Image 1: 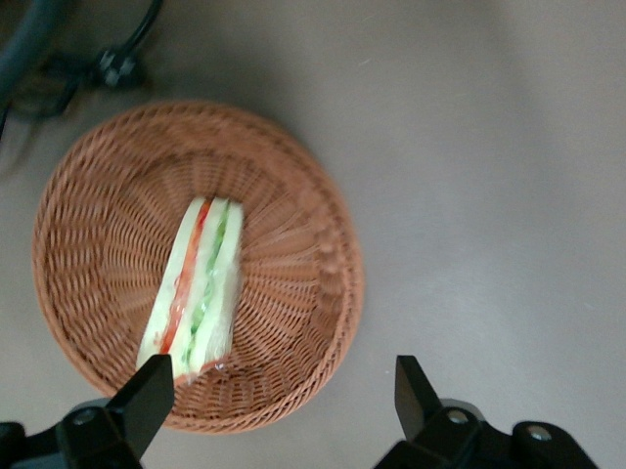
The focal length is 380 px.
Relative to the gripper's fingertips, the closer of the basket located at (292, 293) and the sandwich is the sandwich.
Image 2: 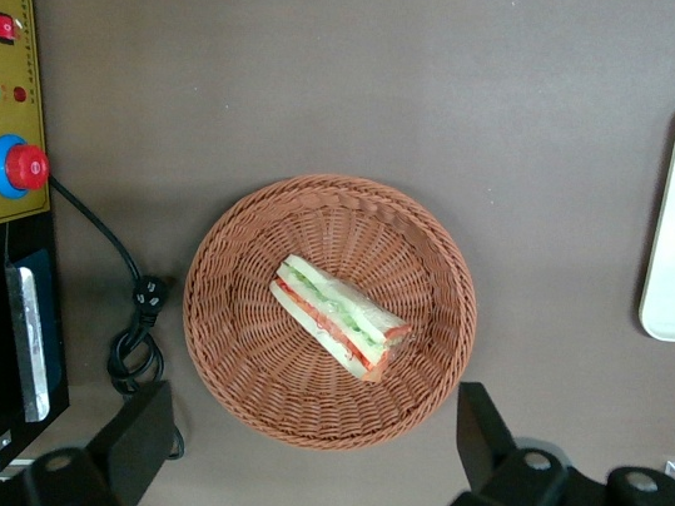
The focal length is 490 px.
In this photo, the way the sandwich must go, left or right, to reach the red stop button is left.
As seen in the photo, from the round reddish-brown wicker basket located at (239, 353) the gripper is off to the right.
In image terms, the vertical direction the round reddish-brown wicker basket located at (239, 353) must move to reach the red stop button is up.
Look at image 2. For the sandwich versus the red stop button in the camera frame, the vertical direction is down.
